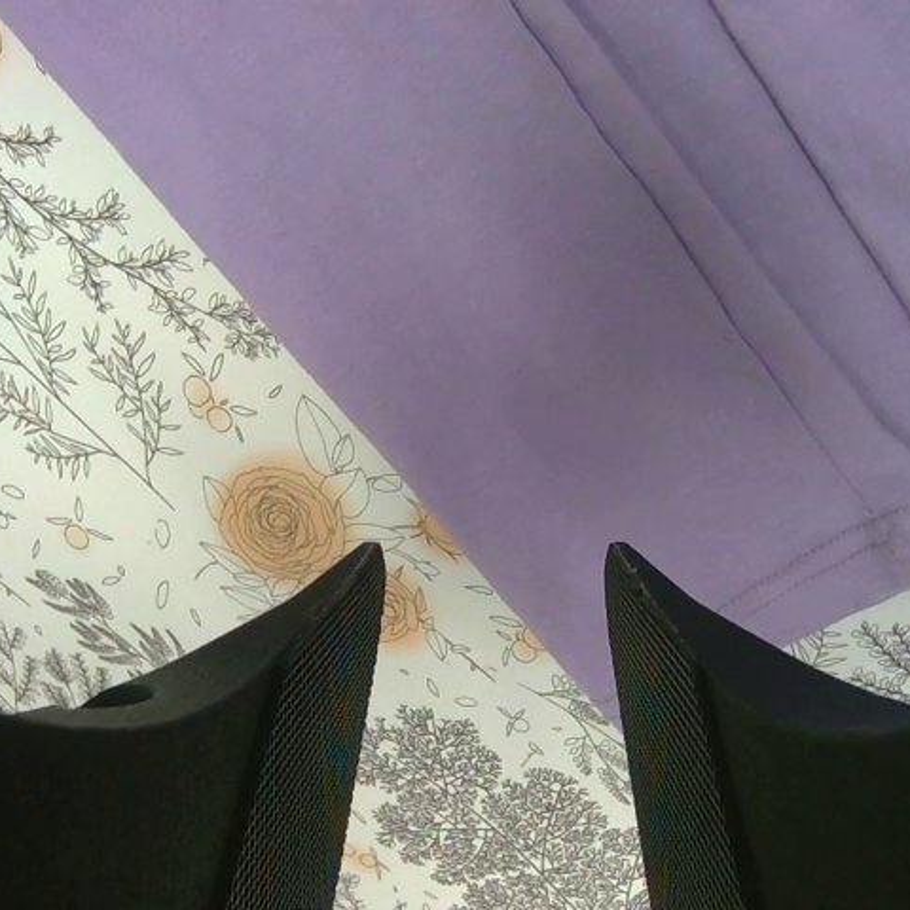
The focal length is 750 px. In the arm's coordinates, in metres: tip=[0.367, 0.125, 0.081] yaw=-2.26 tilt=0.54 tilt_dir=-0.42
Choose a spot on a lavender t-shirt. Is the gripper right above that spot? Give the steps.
Lavender t-shirt: at (723, 285)
Going straight down, the gripper lands at: (533, 448)
Gap right in the picture ≈ 0.047 m
Gap up in the picture ≈ 0.047 m
Picture right, in the arm's axes = (cos(yaw), sin(yaw)) = (cos(-2.26), sin(-2.26)) = (-0.636, -0.772)
Picture up, in the arm's axes = (-sin(yaw), cos(yaw)) = (0.772, -0.636)
Move = gap right · picture right + gap up · picture up = 0.047 · (-0.636, -0.772) + 0.047 · (0.772, -0.636) = (0.006, -0.066) m
New position = tip + move = (0.367, 0.125) + (0.006, -0.066) = (0.373, 0.059) m
Distance to move = √(0.006² + (-0.066)²) = 0.066 m
Lined up (within 0.02 m)? 0.066 ≥ 0.02, so no
